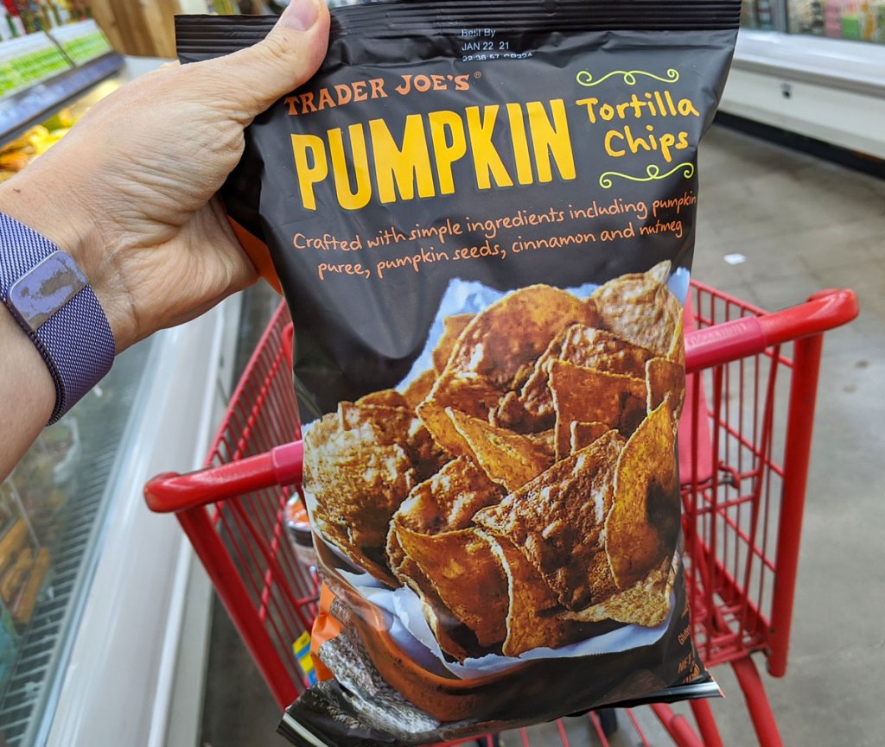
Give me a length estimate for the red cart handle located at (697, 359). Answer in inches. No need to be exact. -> Somewhere around 20in.
